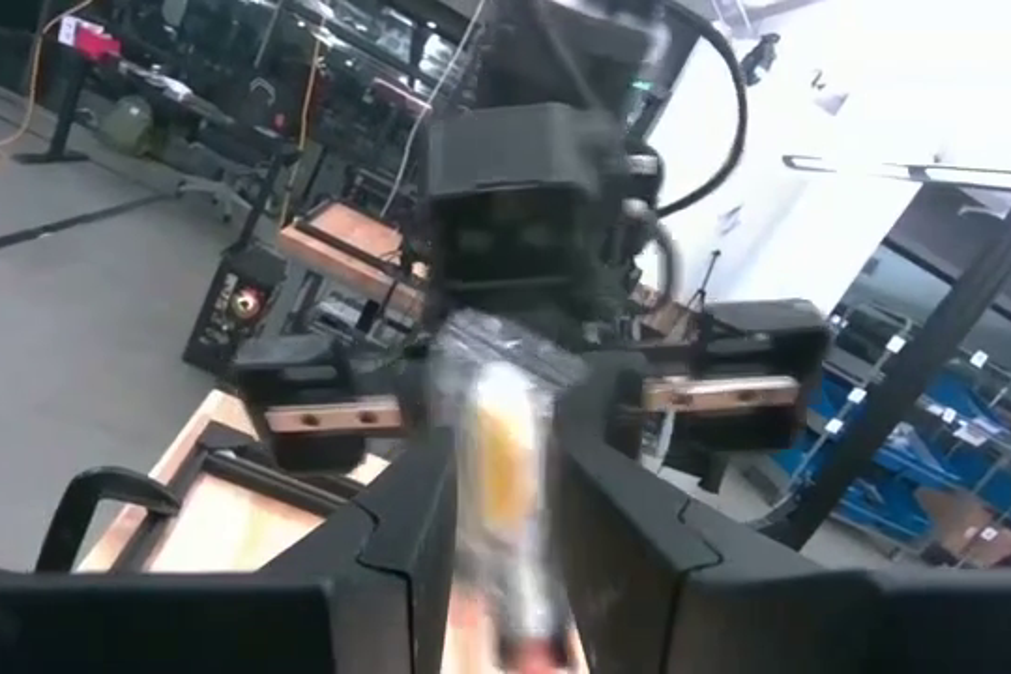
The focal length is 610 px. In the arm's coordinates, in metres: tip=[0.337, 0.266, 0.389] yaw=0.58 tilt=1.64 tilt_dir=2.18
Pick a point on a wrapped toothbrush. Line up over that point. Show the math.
Wrapped toothbrush: at (504, 470)
Spot straight below the gripper: (507, 448)
Gap right in the picture ≈ 0.000 m
Gap up in the picture ≈ -0.004 m
Picture right, in the arm's axes = (cos(yaw), sin(yaw)) = (cos(0.58), sin(0.58)) = (0.836, 0.548)
Picture up, in the arm's axes = (-sin(yaw), cos(yaw)) = (-0.548, 0.836)
Move = gap right × picture right + gap up × picture up = 0.000 × (0.836, 0.548) + (-0.004) × (-0.548, 0.836) = (0.002, -0.003) m
New position = tip + move = (0.337, 0.266) + (0.002, -0.003) = (0.339, 0.263) m
Distance to move = √(0.002² + (-0.003)²) = 0.004 m
Lined up before moving (within 0.02 m)? 0.004 < 0.02, so yes
